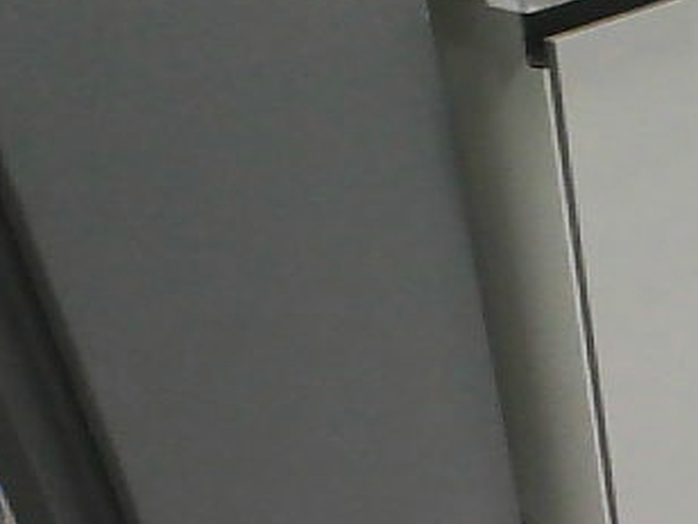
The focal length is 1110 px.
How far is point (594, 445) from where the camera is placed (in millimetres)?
1130

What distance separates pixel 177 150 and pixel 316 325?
185 mm

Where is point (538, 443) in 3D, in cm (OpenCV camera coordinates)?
(21.7, 20.9, 125.5)

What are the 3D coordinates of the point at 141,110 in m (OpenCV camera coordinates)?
(-0.138, -0.101, 0.788)

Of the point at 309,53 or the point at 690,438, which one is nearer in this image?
the point at 309,53

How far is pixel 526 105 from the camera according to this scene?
1.03 m

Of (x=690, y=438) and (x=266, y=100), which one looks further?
(x=690, y=438)

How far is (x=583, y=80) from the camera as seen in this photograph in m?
0.99

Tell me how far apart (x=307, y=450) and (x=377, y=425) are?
6.9 centimetres

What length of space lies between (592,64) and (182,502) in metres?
0.52

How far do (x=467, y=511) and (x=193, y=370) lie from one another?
0.33 metres

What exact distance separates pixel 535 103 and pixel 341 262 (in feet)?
0.84

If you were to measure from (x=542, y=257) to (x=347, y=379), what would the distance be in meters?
0.28

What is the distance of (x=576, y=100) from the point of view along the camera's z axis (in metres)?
1.00

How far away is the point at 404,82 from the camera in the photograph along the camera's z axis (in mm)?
888

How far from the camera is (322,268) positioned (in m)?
0.90

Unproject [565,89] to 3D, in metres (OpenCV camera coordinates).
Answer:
(0.193, -0.154, 0.988)

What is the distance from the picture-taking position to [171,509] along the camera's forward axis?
88.0 cm

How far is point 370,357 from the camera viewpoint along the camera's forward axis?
0.94 m

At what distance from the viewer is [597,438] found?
1121mm
